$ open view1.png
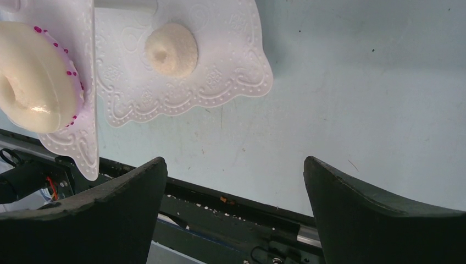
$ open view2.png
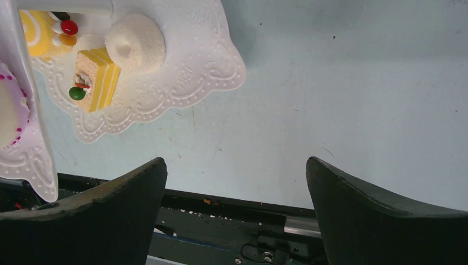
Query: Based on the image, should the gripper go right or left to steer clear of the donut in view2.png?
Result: Right
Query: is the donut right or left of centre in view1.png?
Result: Left
